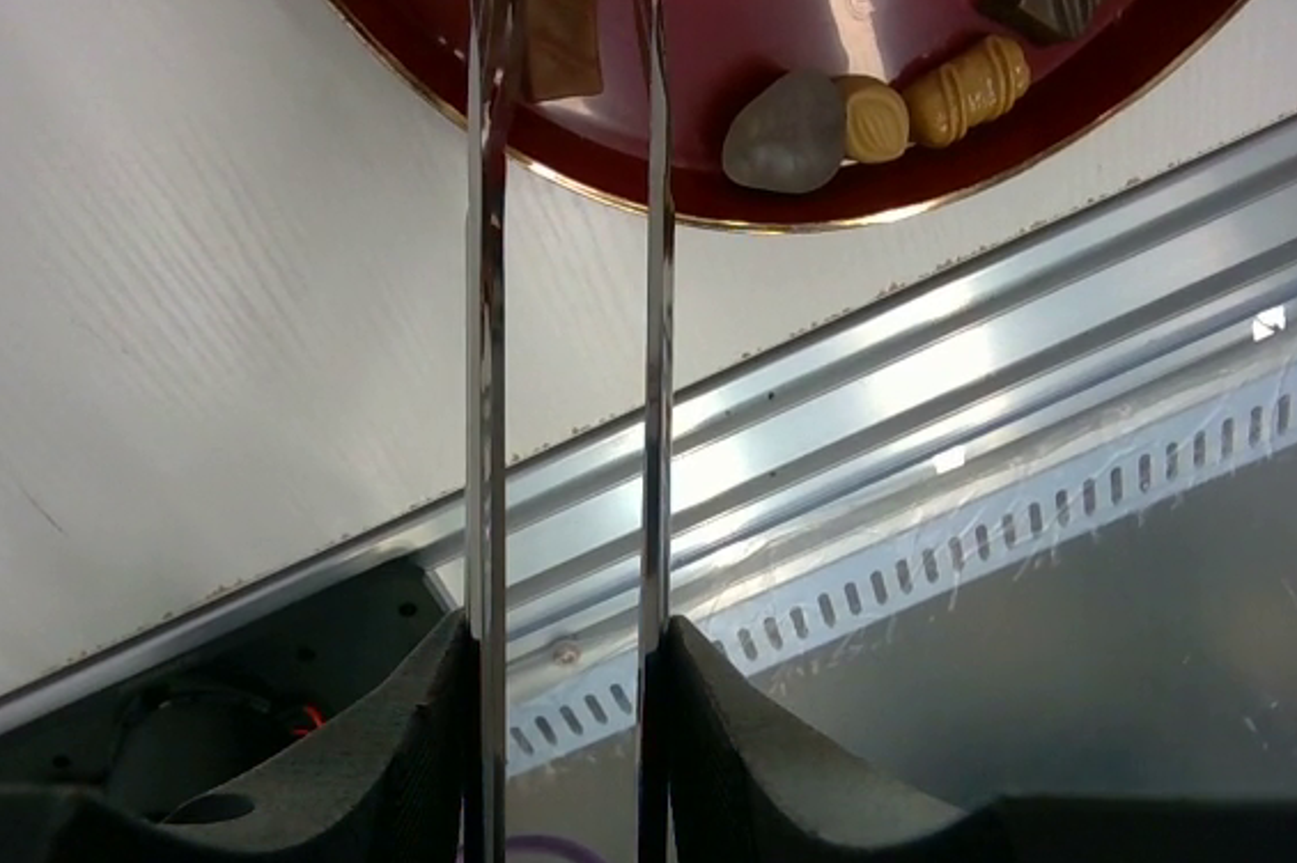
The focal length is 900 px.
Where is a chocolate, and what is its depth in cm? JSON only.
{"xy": [1050, 3], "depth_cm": 23.2}
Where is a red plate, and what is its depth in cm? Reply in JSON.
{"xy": [744, 26], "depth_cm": 23.7}
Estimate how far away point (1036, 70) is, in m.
0.252
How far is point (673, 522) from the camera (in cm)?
32.3
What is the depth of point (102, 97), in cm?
22.5
